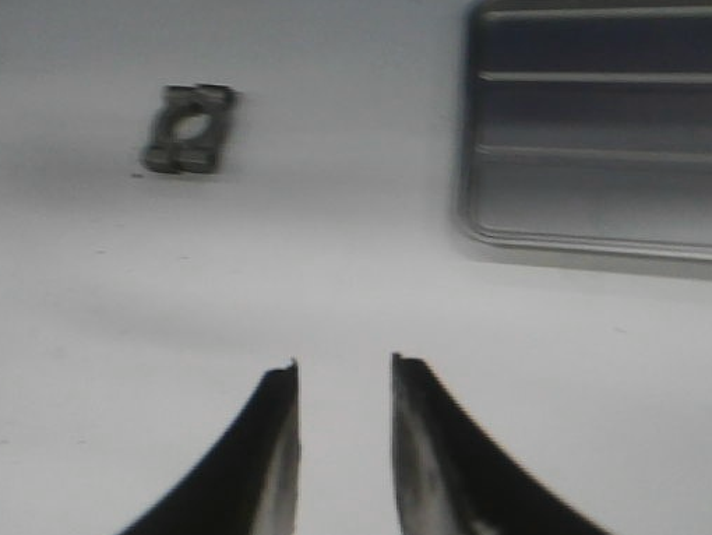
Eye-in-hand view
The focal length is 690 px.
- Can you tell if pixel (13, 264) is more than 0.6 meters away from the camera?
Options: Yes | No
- No
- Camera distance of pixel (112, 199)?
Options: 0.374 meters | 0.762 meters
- 0.374 meters
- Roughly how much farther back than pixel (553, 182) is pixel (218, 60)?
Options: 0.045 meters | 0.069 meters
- 0.069 meters
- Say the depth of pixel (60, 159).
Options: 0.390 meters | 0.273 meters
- 0.390 meters
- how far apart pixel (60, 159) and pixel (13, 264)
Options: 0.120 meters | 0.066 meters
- 0.066 meters
